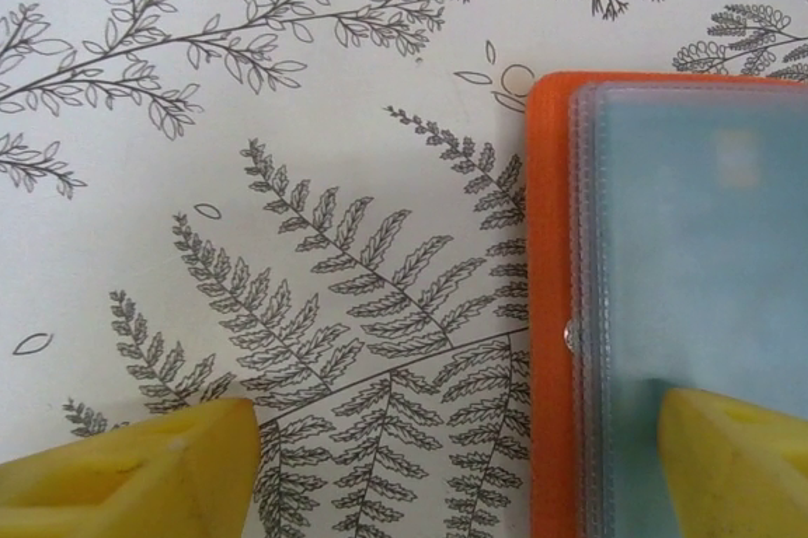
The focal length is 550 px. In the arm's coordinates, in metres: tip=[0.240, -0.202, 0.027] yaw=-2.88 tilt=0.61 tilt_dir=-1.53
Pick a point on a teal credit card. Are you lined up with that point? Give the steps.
Teal credit card: at (725, 205)
Going straight down, the gripper lands at: (447, 405)
Offset right in the picture: about 0.053 m
Offset up in the picture: about 0.038 m
Picture right, in the arm's axes = (cos(yaw), sin(yaw)) = (cos(-2.88), sin(-2.88)) = (-0.966, -0.259)
Picture up, in the arm's axes = (-sin(yaw), cos(yaw)) = (0.259, -0.966)
Move = offset right * picture right + offset up * picture up = 0.053 * (-0.966, -0.259) + 0.038 * (0.259, -0.966) = (-0.041, -0.050) m
Target = tip + move = (0.240, -0.202) + (-0.041, -0.050) = (0.199, -0.252) m
Length of the move = sqrt((-0.041)^2 + (-0.050)^2) = 0.065 m
Lined up (within 0.02 m)? 0.065 >= 0.02, so no
